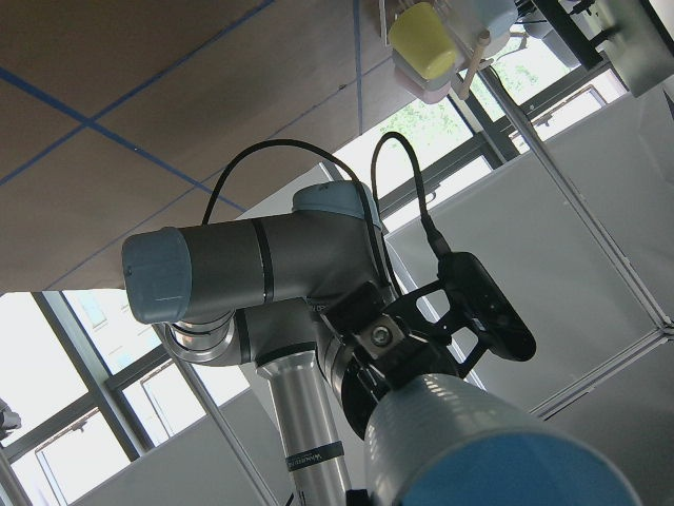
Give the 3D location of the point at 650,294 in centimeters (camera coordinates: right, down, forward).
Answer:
(83.9, 10.4, 131.0)

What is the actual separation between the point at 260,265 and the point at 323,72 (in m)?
0.571

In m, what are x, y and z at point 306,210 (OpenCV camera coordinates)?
(-0.029, -0.043, 0.460)

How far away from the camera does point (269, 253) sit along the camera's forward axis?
16.80 inches

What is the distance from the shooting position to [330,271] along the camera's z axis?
1.484 feet

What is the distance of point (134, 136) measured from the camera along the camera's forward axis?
0.700 metres

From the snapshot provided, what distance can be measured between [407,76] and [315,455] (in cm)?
61.7

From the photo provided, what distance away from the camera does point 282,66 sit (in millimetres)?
773

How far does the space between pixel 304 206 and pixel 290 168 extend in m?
0.845

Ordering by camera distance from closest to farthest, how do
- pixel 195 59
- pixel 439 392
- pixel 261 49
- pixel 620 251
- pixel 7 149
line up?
1. pixel 439 392
2. pixel 7 149
3. pixel 195 59
4. pixel 261 49
5. pixel 620 251

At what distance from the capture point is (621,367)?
1.319 metres

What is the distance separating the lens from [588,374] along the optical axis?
132.5cm

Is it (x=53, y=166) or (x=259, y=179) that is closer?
(x=53, y=166)

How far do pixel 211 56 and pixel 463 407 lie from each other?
61.4 cm

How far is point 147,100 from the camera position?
25.30 inches

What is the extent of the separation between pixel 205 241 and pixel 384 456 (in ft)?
1.000

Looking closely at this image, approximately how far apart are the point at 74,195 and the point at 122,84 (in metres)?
0.248

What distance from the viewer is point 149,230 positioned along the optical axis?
3.530ft

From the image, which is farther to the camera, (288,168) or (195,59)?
(288,168)

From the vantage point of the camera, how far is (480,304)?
34.9 centimetres

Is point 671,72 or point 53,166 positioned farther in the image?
point 671,72

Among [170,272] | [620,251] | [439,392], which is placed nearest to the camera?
[439,392]

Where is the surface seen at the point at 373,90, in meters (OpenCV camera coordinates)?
(0.081, -0.377, 1.116)
